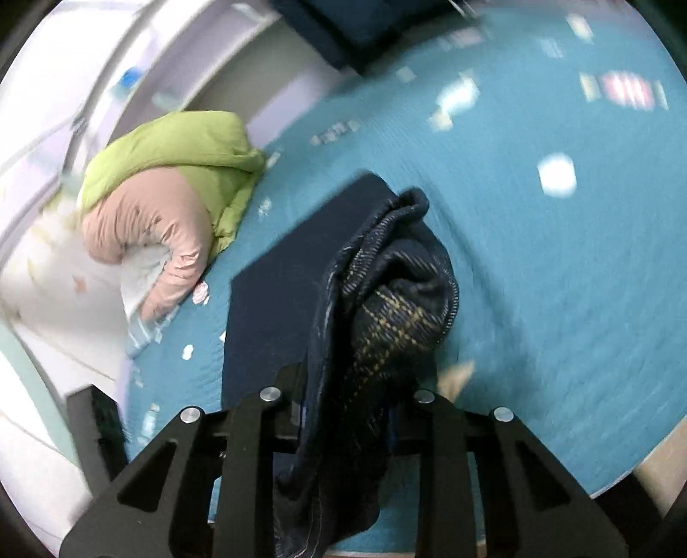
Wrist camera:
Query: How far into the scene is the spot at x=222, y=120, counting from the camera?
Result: 64.6 centimeters.
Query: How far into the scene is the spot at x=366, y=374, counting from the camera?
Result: 8.0 centimeters.
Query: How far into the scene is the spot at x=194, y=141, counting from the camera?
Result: 57.7 centimeters.
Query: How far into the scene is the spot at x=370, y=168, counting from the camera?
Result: 38.9 centimeters.
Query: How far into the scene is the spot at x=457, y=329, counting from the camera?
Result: 19.1 centimeters.
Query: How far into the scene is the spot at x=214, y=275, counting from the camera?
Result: 58.8 centimeters.
